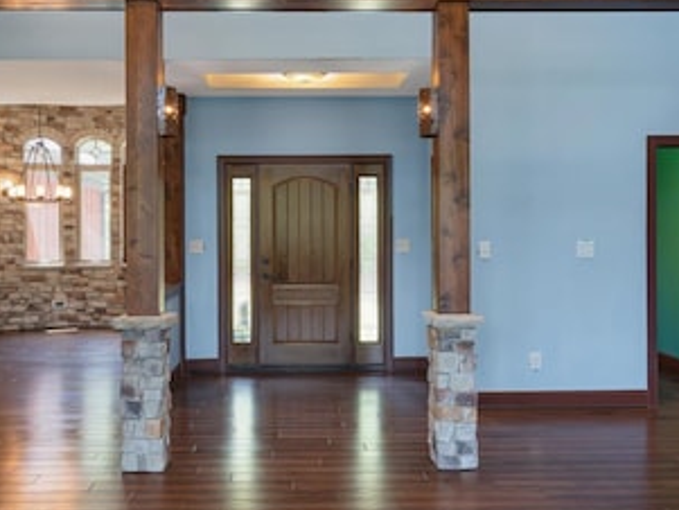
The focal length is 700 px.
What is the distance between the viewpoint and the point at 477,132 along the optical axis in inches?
203

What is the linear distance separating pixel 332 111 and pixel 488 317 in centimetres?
250

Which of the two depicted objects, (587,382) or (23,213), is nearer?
(587,382)

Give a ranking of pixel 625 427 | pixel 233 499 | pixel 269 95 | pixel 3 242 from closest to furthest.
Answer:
pixel 233 499 → pixel 625 427 → pixel 269 95 → pixel 3 242

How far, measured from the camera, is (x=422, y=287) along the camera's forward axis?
21.6ft

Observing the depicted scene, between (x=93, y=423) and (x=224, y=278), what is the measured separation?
2.11 meters

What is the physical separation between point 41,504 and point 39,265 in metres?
6.81

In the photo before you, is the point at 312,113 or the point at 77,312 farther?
the point at 77,312

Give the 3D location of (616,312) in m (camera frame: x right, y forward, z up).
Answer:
(2.04, 5.28, -0.42)

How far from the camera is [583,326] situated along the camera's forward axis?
17.3 ft

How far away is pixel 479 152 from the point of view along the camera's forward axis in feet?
16.9

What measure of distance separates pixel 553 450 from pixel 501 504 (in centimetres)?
99

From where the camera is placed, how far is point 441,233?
3829 mm

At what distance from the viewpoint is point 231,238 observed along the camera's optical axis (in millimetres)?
6572

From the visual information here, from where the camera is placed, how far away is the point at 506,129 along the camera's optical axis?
204 inches

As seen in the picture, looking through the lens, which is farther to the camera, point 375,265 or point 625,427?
point 375,265

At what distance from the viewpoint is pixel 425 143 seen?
6619mm

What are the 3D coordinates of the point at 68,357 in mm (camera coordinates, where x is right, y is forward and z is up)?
(-2868, 7262, -1082)

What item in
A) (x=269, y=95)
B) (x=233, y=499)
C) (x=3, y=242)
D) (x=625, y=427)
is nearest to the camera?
(x=233, y=499)

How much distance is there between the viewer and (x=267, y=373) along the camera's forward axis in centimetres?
651

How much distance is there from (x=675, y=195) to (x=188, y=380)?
4.63 metres

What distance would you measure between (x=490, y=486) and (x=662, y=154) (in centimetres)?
395

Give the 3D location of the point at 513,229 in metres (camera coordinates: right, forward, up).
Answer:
(1.27, 5.21, 0.19)
